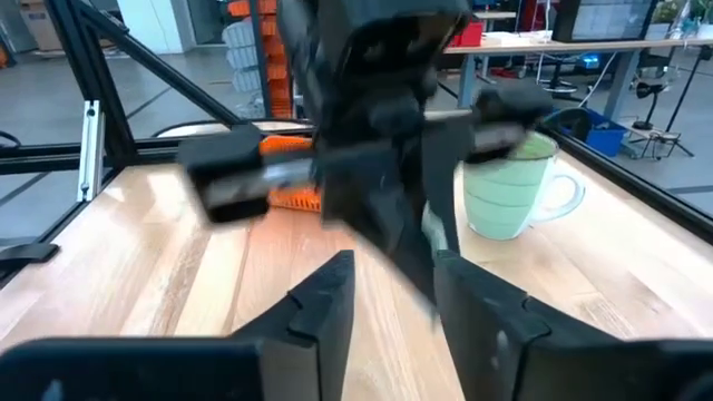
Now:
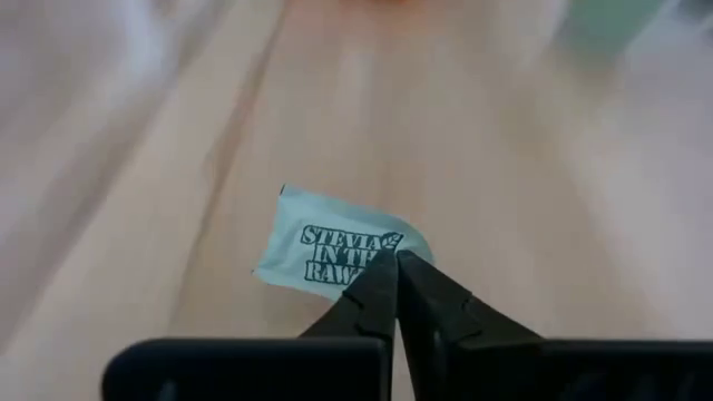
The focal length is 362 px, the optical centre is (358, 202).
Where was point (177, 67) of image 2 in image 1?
hidden
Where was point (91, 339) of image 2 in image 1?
out of view
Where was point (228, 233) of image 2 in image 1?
out of view
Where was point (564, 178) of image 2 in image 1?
out of view
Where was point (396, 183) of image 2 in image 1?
out of view
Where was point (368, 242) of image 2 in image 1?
out of view
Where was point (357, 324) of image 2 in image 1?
on the gripper
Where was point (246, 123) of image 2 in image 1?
out of view
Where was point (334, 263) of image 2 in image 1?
out of view
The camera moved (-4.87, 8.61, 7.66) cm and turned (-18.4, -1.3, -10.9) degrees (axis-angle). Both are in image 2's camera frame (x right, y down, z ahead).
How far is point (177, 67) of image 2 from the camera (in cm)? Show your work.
Same point in image 1: hidden, so can't triangulate
Depth by eye ≈ 21.5 cm
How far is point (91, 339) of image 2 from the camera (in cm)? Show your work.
Same point in image 1: out of view, so can't triangulate
Depth by eye ≈ 11.3 cm
